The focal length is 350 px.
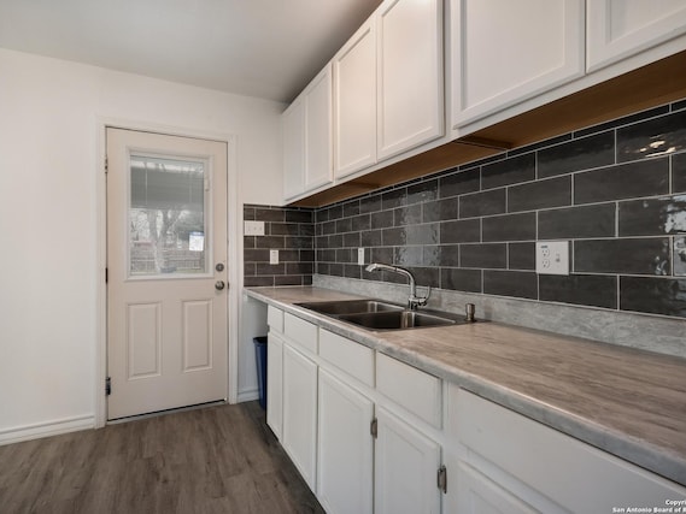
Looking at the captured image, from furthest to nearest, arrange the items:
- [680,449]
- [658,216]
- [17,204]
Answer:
1. [17,204]
2. [658,216]
3. [680,449]

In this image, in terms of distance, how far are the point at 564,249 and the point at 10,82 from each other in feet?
10.2

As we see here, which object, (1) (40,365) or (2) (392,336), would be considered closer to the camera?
(2) (392,336)

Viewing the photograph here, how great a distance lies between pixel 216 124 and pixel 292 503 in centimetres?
252

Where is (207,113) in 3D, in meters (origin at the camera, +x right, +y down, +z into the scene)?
(-1.04, -1.10, 2.63)

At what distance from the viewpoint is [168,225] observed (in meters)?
2.51

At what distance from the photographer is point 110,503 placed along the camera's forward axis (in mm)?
1579

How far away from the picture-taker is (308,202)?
8.99 ft

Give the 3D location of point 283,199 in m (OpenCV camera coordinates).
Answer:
(-0.49, -0.47, 2.84)

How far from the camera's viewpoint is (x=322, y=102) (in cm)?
208

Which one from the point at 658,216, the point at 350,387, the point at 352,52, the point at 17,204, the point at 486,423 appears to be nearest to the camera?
the point at 486,423

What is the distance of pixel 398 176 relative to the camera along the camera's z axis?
1824 millimetres

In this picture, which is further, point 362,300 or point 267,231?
point 267,231

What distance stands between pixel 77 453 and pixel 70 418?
0.34 metres

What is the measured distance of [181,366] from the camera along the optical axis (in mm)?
2540

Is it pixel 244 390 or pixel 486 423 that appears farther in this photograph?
pixel 244 390

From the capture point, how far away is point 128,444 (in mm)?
2081

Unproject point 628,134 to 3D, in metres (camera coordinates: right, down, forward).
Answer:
(0.81, -0.35, 1.02)

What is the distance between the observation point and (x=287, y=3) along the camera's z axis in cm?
172

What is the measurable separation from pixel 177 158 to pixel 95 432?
196 centimetres

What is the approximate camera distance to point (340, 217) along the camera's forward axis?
8.41 ft

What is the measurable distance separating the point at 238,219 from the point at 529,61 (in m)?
2.20

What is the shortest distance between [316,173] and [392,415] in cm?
155
